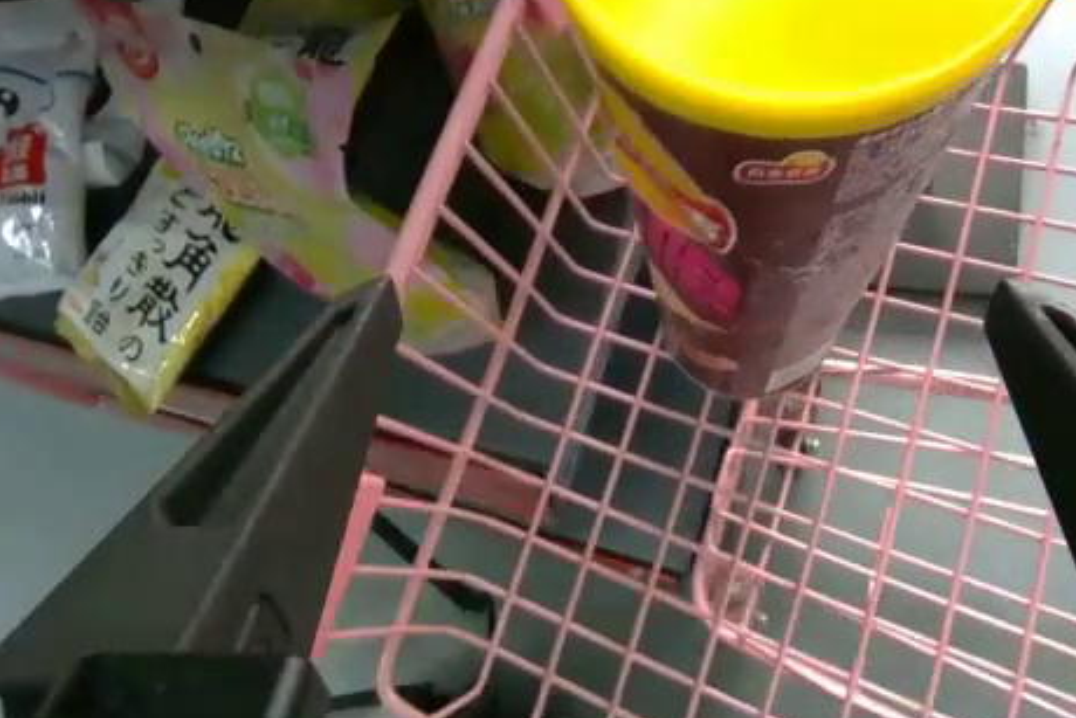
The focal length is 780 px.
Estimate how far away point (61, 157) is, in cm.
53.3
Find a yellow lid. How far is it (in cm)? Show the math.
Location: (791, 22)
Endpoints: (576, 23), (1028, 23)
Size in pixels = 1028 - 576 = 452 px
Real size ≈ 5.7 cm
Depth = focal length * real size / size in pixels = 780 * 5.7 / 452 = 9.8 cm
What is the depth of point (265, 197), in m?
0.34
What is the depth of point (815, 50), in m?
0.10
